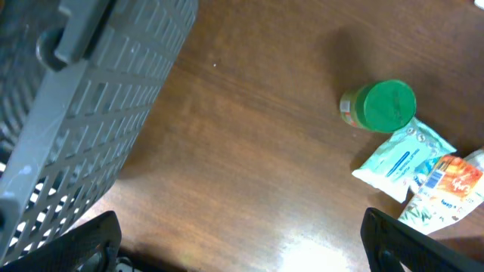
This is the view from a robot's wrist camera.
The teal packet at (416, 144) sits 13.9 in from the gripper's fingertips.
The grey slotted basket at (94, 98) sits 5.7 in from the gripper's fingertips.
